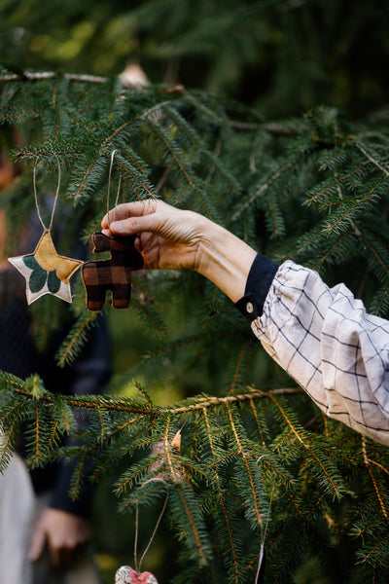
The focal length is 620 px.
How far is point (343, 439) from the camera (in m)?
0.74
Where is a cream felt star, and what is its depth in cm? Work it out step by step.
Position in the image: (46, 271)
Edge pixels: (32, 253), (70, 301)
Size in pixels = √((70 − 32)² + (301 − 253)²) = 61 px
Physical size ≈ 6.8 cm
Distance from the camera = focal length × physical size ÷ size in pixels = 620 × 6.8 ÷ 61 = 69.1 cm
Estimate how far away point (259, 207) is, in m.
0.87
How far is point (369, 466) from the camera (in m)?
0.71
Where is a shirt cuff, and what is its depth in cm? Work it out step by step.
Position in the image: (257, 287)
Edge pixels: (247, 318), (266, 258)
Size in pixels = √((266 − 247)² + (318 − 258)²) = 63 px
Physical size ≈ 7.1 cm
Distance from the camera = focal length × physical size ÷ size in pixels = 620 × 7.1 ÷ 63 = 69.9 cm
